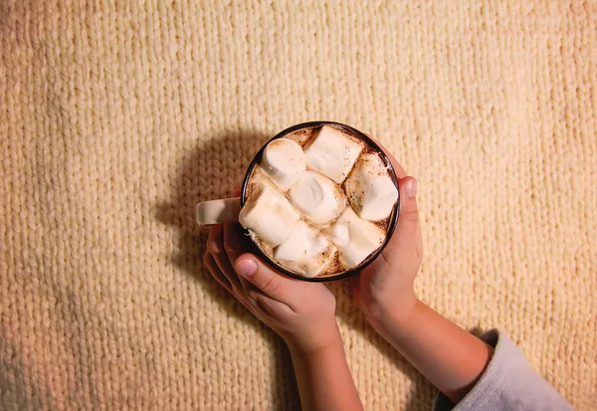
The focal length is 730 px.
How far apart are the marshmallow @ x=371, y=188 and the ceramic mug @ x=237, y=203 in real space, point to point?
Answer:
7.7 cm
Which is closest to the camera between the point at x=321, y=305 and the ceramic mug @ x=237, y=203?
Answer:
the ceramic mug @ x=237, y=203
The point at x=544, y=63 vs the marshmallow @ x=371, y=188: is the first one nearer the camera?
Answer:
no
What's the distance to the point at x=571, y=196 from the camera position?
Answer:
55.7 cm
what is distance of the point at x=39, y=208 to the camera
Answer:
51.5 cm
